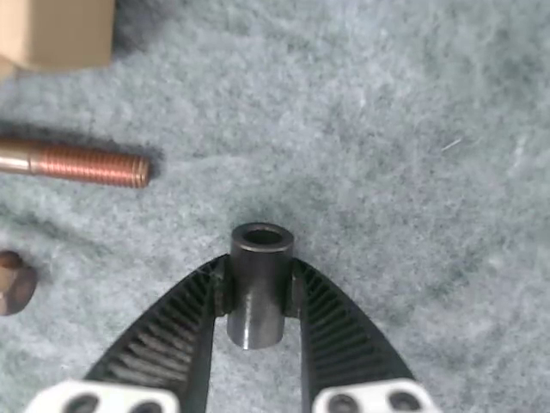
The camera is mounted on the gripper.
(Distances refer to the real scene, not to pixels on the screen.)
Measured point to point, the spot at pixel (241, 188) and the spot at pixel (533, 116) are 8.8 centimetres apart.
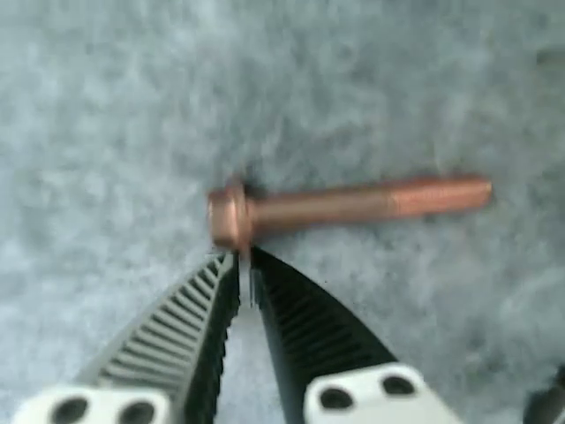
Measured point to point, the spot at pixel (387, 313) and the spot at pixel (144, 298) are 8.1 centimetres apart.
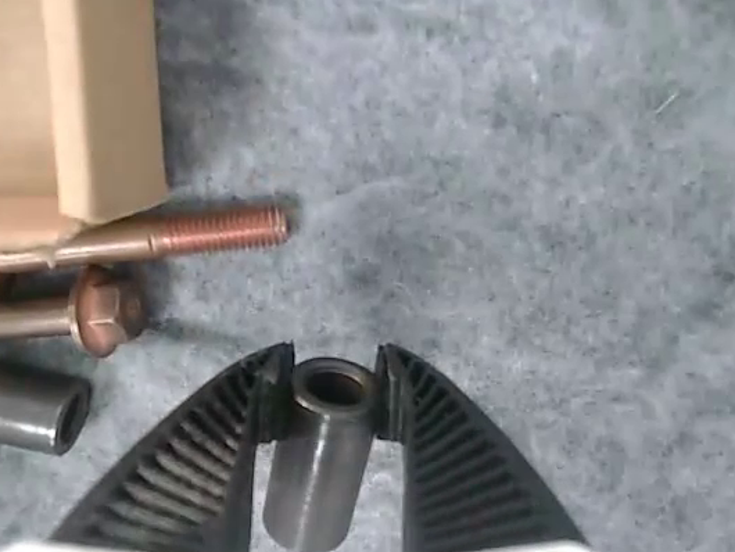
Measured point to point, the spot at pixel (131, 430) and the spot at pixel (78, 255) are 4.7 centimetres apart.
